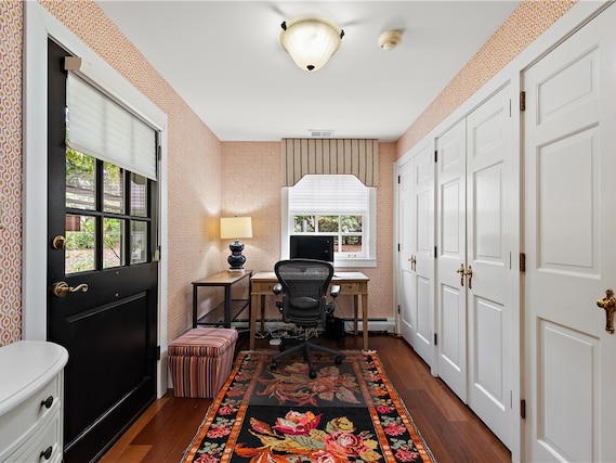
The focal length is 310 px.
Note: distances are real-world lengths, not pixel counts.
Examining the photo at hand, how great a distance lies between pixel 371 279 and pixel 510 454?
2.42 m

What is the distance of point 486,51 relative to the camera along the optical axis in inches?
76.3

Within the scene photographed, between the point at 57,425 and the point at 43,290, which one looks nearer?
the point at 57,425

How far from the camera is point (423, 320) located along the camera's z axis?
304 centimetres

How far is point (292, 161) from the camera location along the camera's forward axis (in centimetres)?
402

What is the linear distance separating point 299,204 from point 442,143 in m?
2.01

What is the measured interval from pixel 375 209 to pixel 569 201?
2748 mm

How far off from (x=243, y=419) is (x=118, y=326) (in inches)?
39.3

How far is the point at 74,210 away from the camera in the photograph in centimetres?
160

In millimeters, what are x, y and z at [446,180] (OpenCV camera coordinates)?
(1157, -423, 2526)

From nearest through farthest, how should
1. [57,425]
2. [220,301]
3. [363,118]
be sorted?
[57,425]
[363,118]
[220,301]

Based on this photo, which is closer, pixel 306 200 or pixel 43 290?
pixel 43 290

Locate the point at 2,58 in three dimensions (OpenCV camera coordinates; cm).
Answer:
(-117, -67, 124)

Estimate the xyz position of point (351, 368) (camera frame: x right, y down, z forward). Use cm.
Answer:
(41, 128, 288)

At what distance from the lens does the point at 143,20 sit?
1811 mm

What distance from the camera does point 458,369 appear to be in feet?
7.55

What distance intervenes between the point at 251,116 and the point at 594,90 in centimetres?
274

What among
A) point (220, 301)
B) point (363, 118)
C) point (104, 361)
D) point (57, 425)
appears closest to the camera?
point (57, 425)

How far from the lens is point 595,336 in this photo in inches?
46.2

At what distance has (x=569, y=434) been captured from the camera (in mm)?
1305

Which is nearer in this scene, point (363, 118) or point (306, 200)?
point (363, 118)

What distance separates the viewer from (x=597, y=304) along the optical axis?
3.78 feet

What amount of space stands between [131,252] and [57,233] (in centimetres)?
64
